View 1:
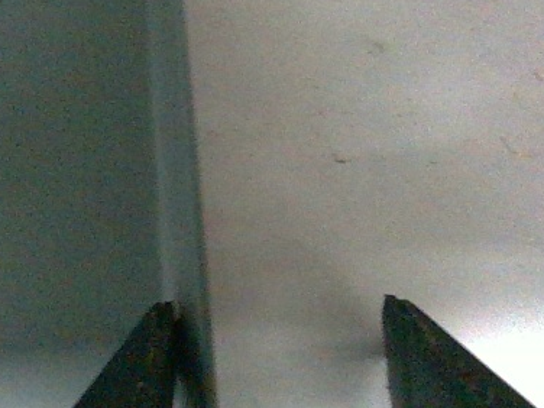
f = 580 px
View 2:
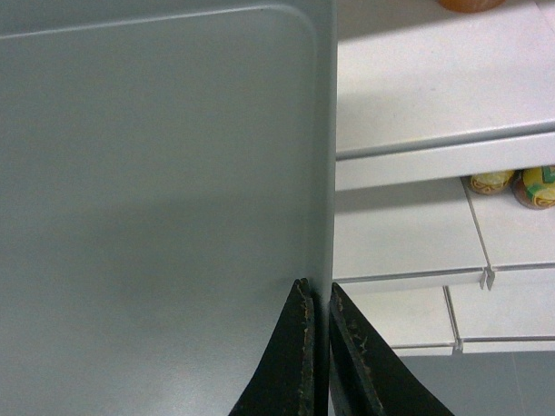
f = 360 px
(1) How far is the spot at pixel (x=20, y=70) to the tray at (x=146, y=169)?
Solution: Roughly 0.091 m
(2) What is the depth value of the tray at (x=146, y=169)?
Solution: Roughly 0.132 m
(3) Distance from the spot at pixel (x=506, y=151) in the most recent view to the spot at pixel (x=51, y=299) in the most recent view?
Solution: Roughly 0.306 m
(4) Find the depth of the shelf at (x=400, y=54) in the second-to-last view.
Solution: Roughly 0.121 m
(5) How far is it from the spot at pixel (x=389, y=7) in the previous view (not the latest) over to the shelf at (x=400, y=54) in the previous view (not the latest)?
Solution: Roughly 0.011 m
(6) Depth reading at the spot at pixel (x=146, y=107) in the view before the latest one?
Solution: Roughly 0.115 m
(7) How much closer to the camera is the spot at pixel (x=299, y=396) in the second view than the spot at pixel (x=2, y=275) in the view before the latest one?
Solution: 0.042 m
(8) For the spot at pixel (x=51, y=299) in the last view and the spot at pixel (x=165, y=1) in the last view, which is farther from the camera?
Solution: The spot at pixel (x=165, y=1) in the last view
